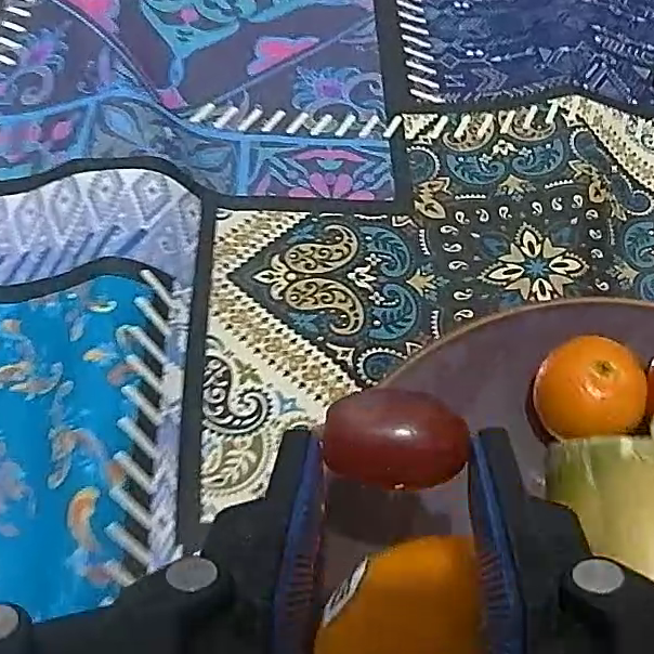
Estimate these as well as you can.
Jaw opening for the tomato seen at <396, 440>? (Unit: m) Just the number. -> 0.018
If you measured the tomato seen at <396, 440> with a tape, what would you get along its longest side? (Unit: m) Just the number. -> 0.026
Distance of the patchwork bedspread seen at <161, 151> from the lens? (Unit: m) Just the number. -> 0.226
